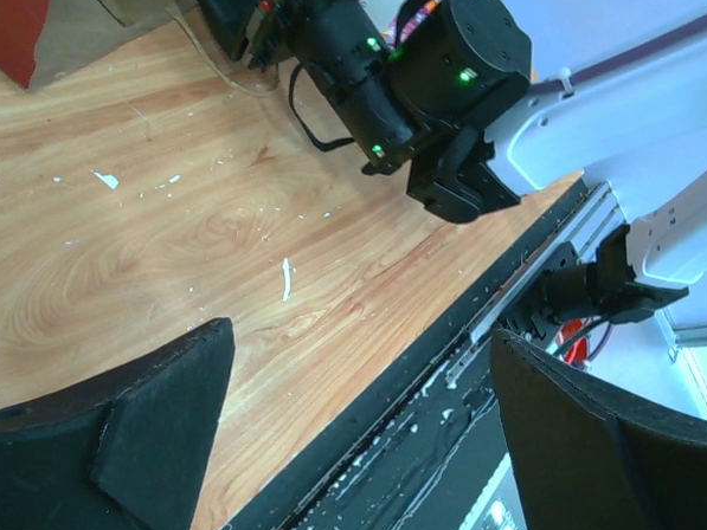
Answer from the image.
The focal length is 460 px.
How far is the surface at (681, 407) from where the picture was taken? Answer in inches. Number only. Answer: 28.4
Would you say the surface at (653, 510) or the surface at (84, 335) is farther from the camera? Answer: surface at (84, 335)
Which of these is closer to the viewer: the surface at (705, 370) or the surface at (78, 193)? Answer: surface at (78, 193)
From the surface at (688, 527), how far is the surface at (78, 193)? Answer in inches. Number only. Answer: 12.7
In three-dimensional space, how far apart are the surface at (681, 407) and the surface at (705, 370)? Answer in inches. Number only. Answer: 4.3
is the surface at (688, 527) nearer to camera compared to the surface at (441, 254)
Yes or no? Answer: yes
